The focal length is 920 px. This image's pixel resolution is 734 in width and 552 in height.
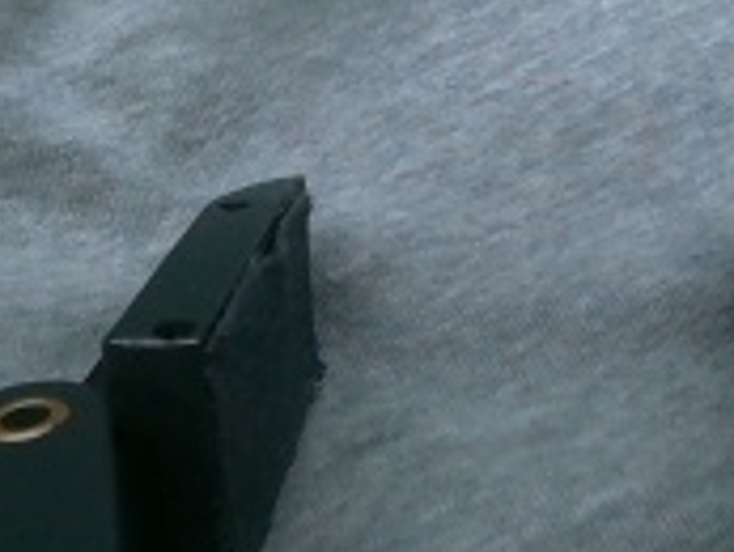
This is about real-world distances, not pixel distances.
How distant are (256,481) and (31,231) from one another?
4.2cm

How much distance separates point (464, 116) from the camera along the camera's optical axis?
0.347ft

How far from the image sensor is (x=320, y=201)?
4.06 inches

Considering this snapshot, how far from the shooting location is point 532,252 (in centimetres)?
9.9

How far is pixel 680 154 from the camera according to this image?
102mm

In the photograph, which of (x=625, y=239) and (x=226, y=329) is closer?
(x=226, y=329)

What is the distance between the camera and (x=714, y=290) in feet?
0.317

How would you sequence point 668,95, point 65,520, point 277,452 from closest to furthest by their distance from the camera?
point 65,520 → point 277,452 → point 668,95

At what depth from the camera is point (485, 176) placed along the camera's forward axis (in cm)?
10.2

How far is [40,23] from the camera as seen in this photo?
0.375 feet

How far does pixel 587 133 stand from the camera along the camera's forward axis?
10.3 cm

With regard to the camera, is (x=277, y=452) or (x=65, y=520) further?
(x=277, y=452)

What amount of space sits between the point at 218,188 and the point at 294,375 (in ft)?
0.086

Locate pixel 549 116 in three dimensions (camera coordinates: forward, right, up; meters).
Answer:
(0.105, 0.021, 0.019)

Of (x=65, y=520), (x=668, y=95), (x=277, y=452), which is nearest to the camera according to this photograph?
(x=65, y=520)

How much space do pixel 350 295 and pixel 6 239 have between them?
3.7 cm

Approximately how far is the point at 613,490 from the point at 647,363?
0.045ft

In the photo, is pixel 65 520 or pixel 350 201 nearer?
pixel 65 520

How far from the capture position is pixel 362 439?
0.311 ft

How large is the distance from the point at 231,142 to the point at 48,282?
0.025m

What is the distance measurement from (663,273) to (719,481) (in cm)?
2.2

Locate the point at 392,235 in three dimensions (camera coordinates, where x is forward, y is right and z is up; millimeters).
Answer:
(101, 3, 5)

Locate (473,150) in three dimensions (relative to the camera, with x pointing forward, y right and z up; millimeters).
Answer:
(103, 12, 14)
